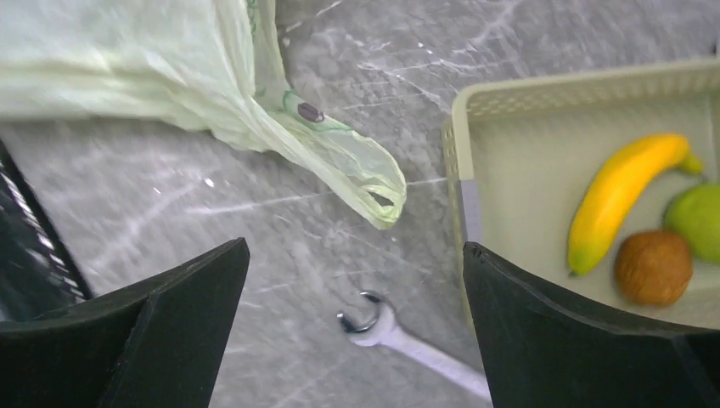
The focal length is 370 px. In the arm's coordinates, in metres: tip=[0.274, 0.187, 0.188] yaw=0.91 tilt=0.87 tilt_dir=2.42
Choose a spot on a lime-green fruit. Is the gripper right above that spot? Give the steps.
Lime-green fruit: pixel (698, 219)
Where the gripper would land: (345, 223)
Gap right in the picture ≈ 0.300 m
Gap up in the picture ≈ 0.005 m
Picture right, in the arm's axes = (cos(yaw), sin(yaw)) = (cos(0.91), sin(0.91)) = (0.614, 0.790)
Picture up, in the arm's axes = (-sin(yaw), cos(yaw)) = (-0.790, 0.614)
Move = gap right * picture right + gap up * picture up = 0.300 * (0.614, 0.790) + 0.005 * (-0.790, 0.614) = (0.180, 0.240) m
Goal = tip + move = (0.274, 0.187) + (0.180, 0.240) = (0.454, 0.427) m
Distance to move = sqrt(0.180^2 + 0.240^2) = 0.300 m
Lined up (within 0.02 m)? 0.300 >= 0.02, so no
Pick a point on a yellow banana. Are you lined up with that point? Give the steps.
Yellow banana: pixel (624, 197)
Where the gripper would land: (345, 223)
Gap right in the picture ≈ 0.237 m
Gap up in the picture ≈ 0.024 m
Picture right, in the arm's axes = (cos(yaw), sin(yaw)) = (cos(0.91), sin(0.91)) = (0.614, 0.790)
Picture up, in the arm's axes = (-sin(yaw), cos(yaw)) = (-0.790, 0.614)
Move = gap right * picture right + gap up * picture up = 0.237 * (0.614, 0.790) + 0.024 * (-0.790, 0.614) = (0.127, 0.202) m
Goal = tip + move = (0.274, 0.187) + (0.127, 0.202) = (0.401, 0.389) m
Distance to move = sqrt(0.127^2 + 0.202^2) = 0.239 m
Lined up (within 0.02 m)? 0.239 >= 0.02, so no
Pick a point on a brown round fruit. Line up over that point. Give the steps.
Brown round fruit: pixel (652, 267)
Where the gripper would land: (345, 223)
Gap right in the picture ≈ 0.261 m
Gap up in the picture ≈ -0.035 m
Picture right, in the arm's axes = (cos(yaw), sin(yaw)) = (cos(0.91), sin(0.91)) = (0.614, 0.790)
Picture up, in the arm's axes = (-sin(yaw), cos(yaw)) = (-0.790, 0.614)
Move = gap right * picture right + gap up * picture up = 0.261 * (0.614, 0.790) + (-0.035) * (-0.790, 0.614) = (0.188, 0.185) m
Goal = tip + move = (0.274, 0.187) + (0.188, 0.185) = (0.462, 0.372) m
Distance to move = sqrt(0.188^2 + 0.185^2) = 0.264 m
Lined up to begin with (within 0.02 m)? 0.264 >= 0.02, so no
